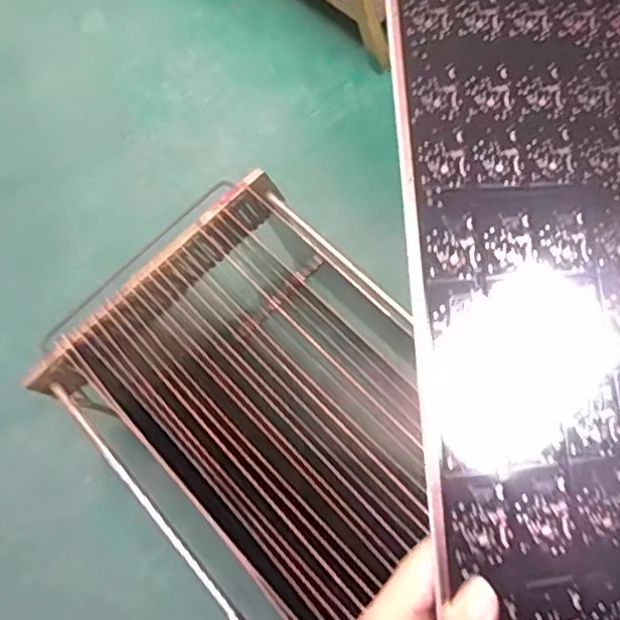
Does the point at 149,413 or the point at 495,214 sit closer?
the point at 495,214

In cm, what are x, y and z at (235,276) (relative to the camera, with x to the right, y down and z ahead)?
(-8.4, -4.9, 86.2)

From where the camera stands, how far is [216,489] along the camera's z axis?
770mm

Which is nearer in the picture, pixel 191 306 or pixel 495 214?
pixel 495 214

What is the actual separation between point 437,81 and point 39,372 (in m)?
0.762

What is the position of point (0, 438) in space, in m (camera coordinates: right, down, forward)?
(-0.457, 0.187, 1.160)

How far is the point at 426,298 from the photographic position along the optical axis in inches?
11.99

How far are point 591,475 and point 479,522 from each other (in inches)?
2.23

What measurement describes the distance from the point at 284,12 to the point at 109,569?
0.993 metres

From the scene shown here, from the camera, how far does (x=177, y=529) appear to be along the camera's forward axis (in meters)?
0.847

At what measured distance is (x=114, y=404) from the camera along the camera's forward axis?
33.96 inches

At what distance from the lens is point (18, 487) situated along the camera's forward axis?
1.142m

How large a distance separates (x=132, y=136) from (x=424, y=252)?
1110mm

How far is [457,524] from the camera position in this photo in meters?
0.288

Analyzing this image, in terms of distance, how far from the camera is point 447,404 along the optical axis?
0.298m

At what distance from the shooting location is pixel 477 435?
294mm

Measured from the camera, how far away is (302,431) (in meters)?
0.759

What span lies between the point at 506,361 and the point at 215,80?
1083mm

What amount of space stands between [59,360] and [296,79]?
0.627 metres

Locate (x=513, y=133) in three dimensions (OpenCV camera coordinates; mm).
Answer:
(109, -94, 316)
